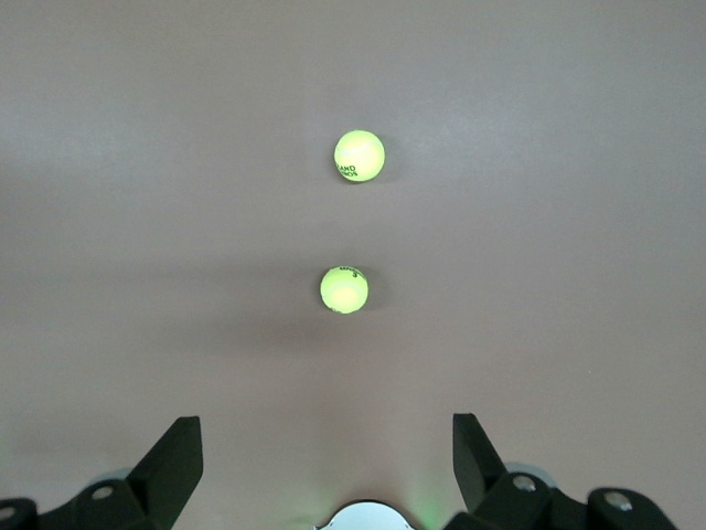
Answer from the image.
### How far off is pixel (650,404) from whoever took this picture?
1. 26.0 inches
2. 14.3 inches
1

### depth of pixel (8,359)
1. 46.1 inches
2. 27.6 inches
2

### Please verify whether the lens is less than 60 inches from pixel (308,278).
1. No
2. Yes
2

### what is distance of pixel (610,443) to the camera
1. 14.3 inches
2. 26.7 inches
2

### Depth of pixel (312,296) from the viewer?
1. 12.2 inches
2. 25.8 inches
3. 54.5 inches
2

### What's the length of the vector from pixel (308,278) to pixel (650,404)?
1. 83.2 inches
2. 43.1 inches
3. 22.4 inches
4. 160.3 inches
3

